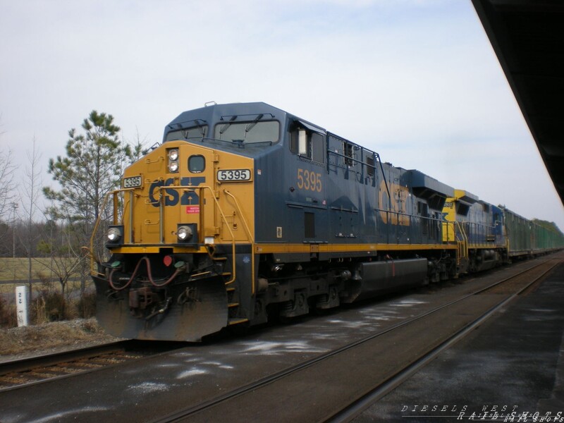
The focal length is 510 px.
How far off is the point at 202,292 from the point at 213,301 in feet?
0.70

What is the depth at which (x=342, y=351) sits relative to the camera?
7094mm

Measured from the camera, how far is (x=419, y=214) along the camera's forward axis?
16.9 metres

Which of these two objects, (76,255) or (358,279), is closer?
(358,279)

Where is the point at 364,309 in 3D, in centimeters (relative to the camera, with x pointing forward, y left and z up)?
(1177, -189, -226)

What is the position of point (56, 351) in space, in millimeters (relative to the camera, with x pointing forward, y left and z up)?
(7492, 3295, -2047)

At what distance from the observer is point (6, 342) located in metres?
7.73

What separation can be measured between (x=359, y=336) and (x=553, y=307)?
6112mm

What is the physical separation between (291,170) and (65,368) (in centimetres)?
475

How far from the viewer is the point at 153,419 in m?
4.35

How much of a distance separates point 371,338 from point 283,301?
1.78 meters

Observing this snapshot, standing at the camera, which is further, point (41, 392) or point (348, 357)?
point (348, 357)

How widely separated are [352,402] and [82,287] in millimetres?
11634

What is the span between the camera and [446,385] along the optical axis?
535 cm

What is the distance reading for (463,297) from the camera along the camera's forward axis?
14.0 m

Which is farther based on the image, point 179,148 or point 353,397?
point 179,148

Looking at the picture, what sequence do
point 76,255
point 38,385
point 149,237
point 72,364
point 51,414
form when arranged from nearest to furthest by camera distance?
point 51,414
point 38,385
point 72,364
point 149,237
point 76,255

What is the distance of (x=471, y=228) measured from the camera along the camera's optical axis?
22562 mm

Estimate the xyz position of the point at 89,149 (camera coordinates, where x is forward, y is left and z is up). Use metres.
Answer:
(15.46, 5.80, 1.86)

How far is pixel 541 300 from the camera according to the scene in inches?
512

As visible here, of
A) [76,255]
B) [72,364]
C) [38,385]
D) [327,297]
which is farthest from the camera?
[76,255]

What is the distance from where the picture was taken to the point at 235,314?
25.5 ft

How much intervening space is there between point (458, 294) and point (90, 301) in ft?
33.3
